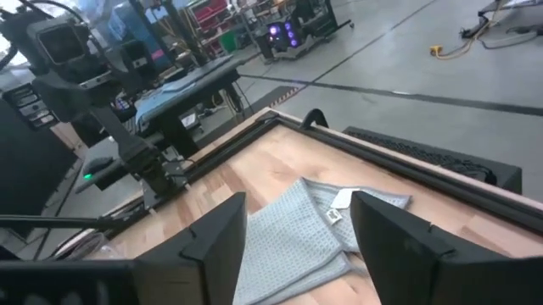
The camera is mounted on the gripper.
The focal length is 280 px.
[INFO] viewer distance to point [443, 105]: 78.6 inches
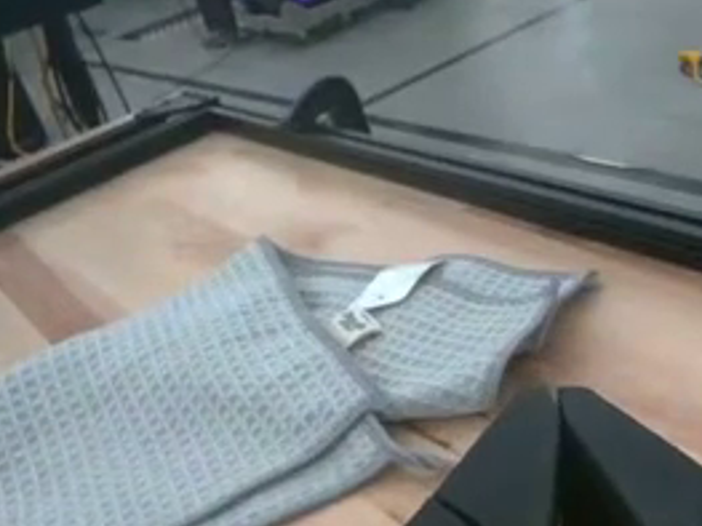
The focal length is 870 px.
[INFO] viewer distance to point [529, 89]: 128.4 inches
